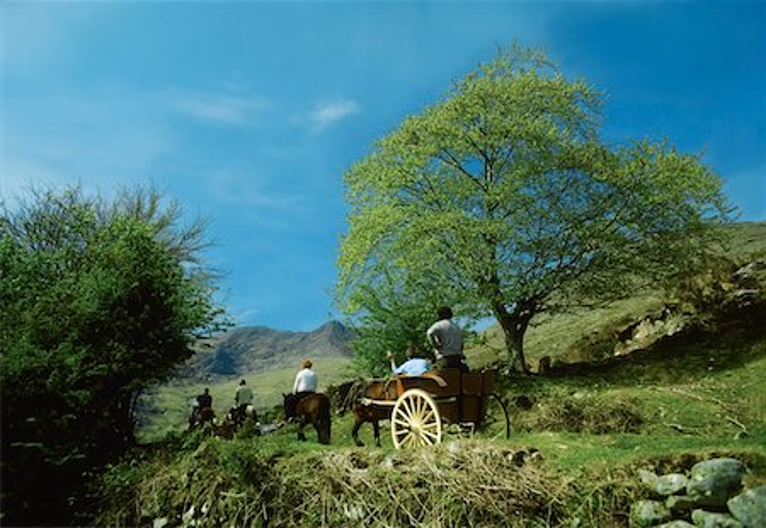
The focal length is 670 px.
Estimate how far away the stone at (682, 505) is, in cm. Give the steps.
Opposite edges: (665, 503), (696, 503)
Physical span: about 38.5 cm
Apparent span = 696 - 665 = 31 px
Depth = focal length * physical span / apparent span = 670 * 38.5 / 31 = 832.1 cm
